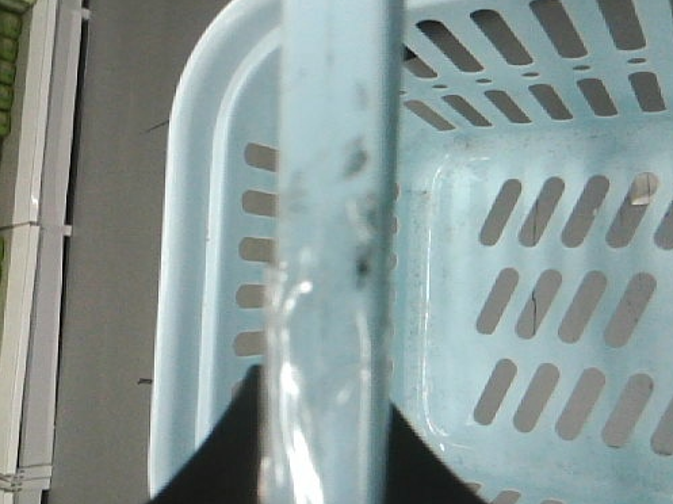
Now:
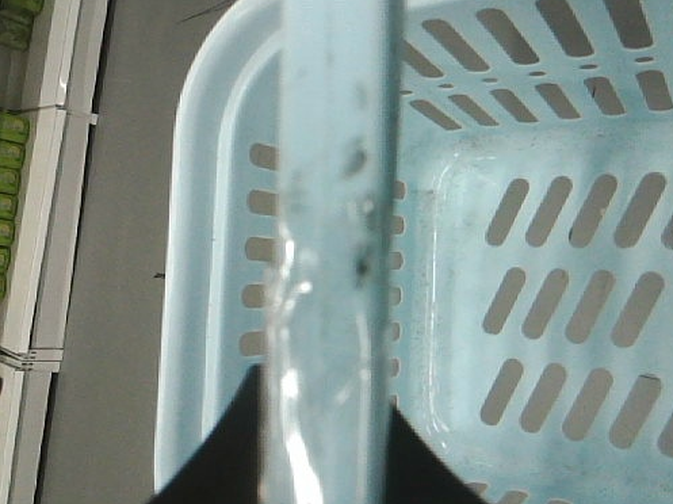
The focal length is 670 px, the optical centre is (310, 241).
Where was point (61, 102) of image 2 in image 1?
[34, 218]
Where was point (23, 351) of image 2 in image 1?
[11, 472]
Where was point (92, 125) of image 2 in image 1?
[67, 236]
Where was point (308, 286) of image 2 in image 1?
moved
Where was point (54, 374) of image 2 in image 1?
[45, 492]
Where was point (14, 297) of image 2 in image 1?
out of view
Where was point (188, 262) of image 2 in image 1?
moved
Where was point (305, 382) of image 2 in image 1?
moved
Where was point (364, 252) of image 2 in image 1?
moved
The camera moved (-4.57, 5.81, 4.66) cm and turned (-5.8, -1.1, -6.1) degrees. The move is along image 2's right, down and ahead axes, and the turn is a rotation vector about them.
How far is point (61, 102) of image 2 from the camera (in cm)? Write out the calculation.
In image 1: (34, 218)
Lens distortion: small
Corrected for the turn = (34, 218) rotated by (5.8, 1.1, 6.1) degrees = (54, 121)
Parallax in y = 121 - 102 = 19 px
Pixels from centre = 121 - 241 = -120 px
Depth = (focal length * move down - pixels from centre * move ahead) / parallax = (670 * 5.81 - (-120) * 4.66) / 19 = (3892.7 - (-559.2)) / 19 = 4451.9 / 19 = 234.3 cm
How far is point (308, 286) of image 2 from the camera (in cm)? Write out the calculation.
In image 1: it moved, so can't triangulate
Depth: about 7.8 cm
